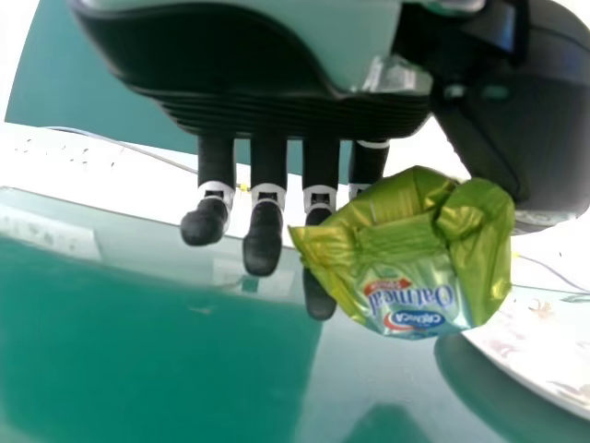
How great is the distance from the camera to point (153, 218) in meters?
0.391

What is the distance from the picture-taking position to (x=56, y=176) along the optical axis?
39.3cm

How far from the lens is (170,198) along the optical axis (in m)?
0.408
